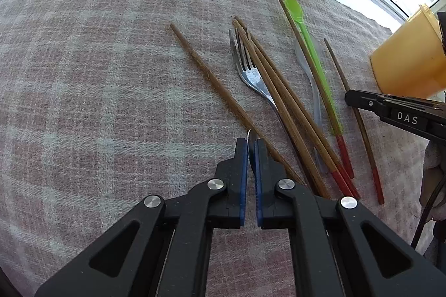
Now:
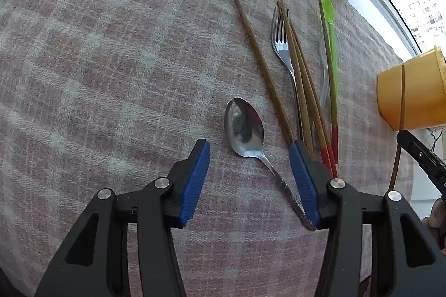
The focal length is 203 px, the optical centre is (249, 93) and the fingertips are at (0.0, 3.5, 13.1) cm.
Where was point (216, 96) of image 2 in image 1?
[190, 162]
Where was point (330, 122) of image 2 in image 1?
[334, 136]
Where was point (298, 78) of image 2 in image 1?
[278, 105]
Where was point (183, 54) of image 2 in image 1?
[139, 128]
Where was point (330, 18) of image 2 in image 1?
[299, 17]
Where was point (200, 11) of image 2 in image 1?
[145, 69]
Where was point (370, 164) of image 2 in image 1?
[391, 157]
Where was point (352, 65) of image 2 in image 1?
[340, 59]
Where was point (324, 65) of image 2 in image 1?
[308, 73]
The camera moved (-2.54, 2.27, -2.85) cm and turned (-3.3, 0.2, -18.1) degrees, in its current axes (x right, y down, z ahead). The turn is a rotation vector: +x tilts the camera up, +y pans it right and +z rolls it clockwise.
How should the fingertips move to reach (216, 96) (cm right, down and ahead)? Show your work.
Match in image 1: (190, 162)
Lens distortion: too large to triangulate
Estimated depth: about 15.6 cm
Right of the camera = (x - centre x) * depth / focal length = (216 - 249) * 15.6 / 203 = -2.5 cm
Down from the camera = (y - centre y) * depth / focal length = (96 - 93) * 15.6 / 203 = 0.2 cm
Offset = (right, down, depth) - fingertips = (-2.5, 0.2, 15.6) - (0.0, 3.5, 13.1) = (-2.5, -3.3, 2.5) cm
Between the fingers? no
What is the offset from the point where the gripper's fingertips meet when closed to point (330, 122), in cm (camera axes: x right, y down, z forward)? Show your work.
Match in image 1: (334, 136)
Lens distortion: too large to triangulate
Estimated depth: about 22.0 cm
Right of the camera: about 9.5 cm
Down from the camera: about 3.4 cm
Offset = (right, down, depth) - fingertips = (9.5, 3.4, 22.0) - (0.0, 3.5, 13.1) = (9.5, -0.1, 8.9) cm
Between the fingers? no
